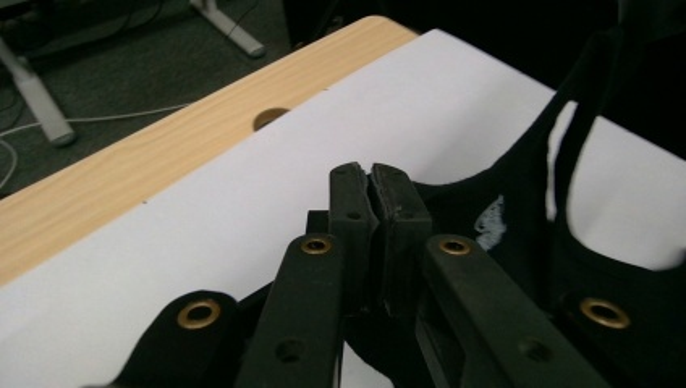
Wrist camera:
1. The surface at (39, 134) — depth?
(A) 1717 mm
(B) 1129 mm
B
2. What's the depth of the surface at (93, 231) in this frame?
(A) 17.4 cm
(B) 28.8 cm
B
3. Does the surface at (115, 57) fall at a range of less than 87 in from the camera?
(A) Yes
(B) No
A
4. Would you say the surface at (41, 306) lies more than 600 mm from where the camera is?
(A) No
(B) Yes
A
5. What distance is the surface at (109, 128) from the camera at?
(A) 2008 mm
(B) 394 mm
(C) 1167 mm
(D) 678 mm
C
